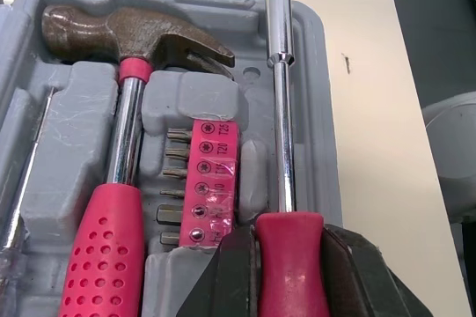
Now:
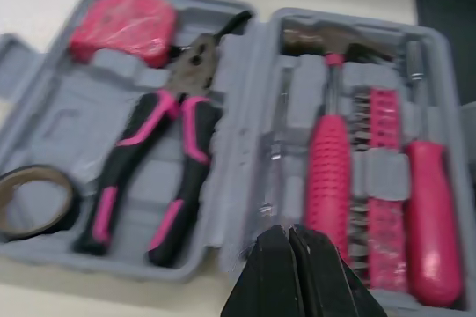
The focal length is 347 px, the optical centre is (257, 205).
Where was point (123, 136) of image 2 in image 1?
out of view
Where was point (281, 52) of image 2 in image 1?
[44, 56]
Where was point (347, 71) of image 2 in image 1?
[151, 90]
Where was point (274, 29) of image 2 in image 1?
[21, 17]
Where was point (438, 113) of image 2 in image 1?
[304, 159]
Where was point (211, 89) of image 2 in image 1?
out of view
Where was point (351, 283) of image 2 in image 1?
on the gripper
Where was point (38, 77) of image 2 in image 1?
out of view
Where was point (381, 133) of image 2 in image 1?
[200, 210]
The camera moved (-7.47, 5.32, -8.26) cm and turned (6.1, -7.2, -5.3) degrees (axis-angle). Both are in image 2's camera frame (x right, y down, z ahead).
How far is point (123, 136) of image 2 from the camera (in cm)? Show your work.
Match in image 1: out of view, so can't triangulate
Estimated depth ≈ 18.2 cm
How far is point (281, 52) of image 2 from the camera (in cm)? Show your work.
Match in image 1: (44, 56)
Lens distortion: small
With the camera's turn undone = (44, 56) rotated by (-6.1, 7.2, 5.3) degrees = (118, 91)
Parallax in x = 118 − 281 = -163 px
Pixels from centre = 118 − 257 = -139 px
Depth = (focal length × move right − pixels from centre × move ahead) ÷ parallax = (347 × (-7.47) − (-139) × (-8.26)) ÷ (-163) = (-2592.09 − 1148.14) ÷ (-163) = -3740.23 ÷ (-163) = 22.9 cm
